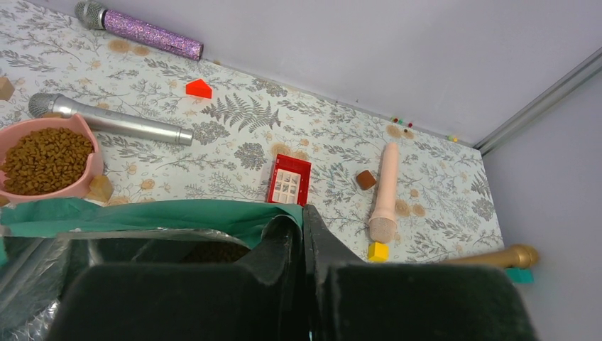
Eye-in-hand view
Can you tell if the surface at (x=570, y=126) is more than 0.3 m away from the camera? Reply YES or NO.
YES
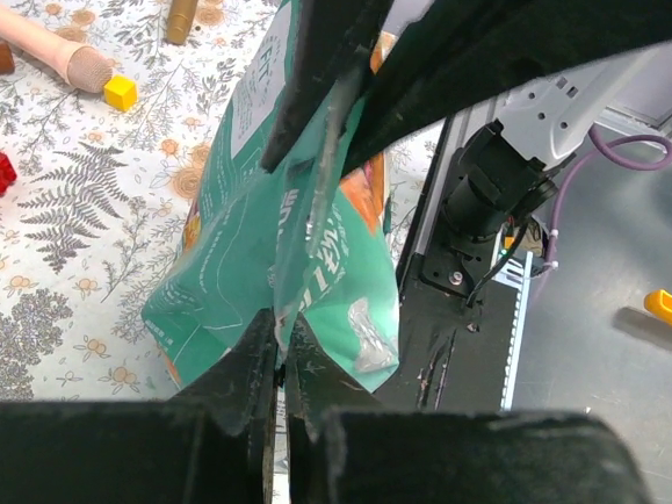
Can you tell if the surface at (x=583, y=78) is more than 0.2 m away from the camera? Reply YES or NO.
YES
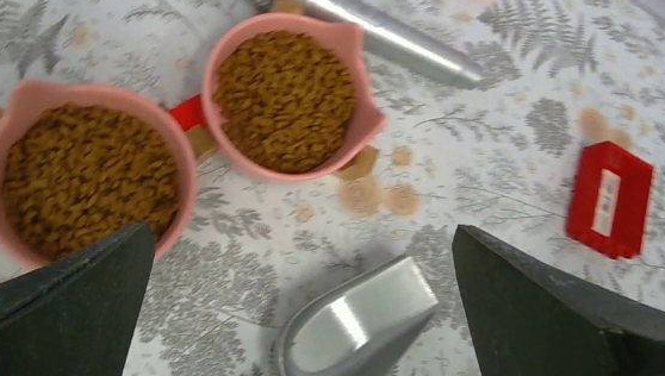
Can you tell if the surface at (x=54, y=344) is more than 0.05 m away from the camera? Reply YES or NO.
YES
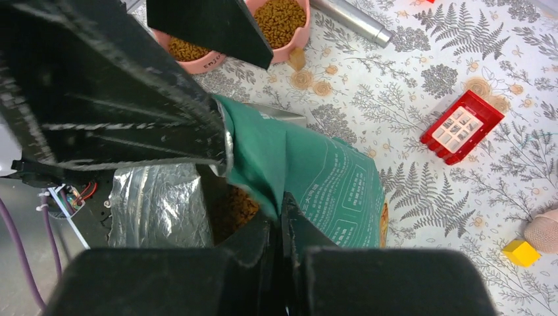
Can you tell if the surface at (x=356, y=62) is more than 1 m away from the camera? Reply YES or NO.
NO
